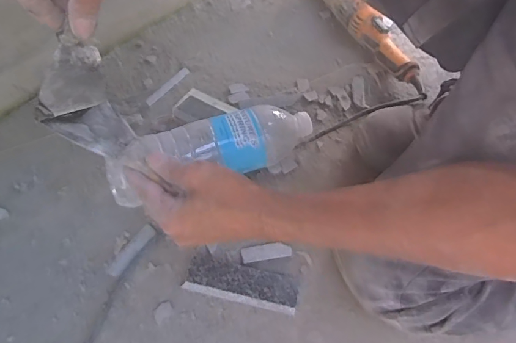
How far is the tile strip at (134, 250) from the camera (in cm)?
45.7
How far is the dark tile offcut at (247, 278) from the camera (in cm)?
43.1
